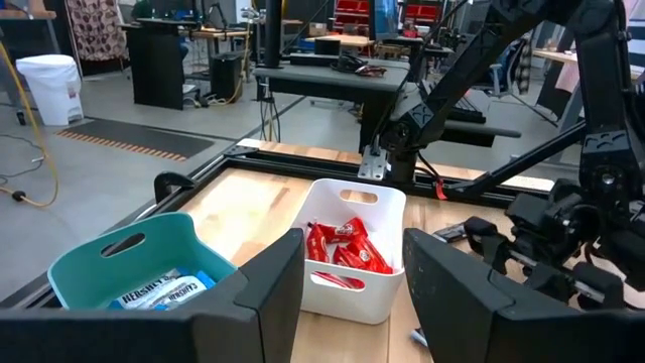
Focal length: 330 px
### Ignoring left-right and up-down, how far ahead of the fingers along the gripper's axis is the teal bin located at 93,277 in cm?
19.1 cm

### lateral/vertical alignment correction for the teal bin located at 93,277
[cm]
left: 25.7 cm and down: 15.4 cm

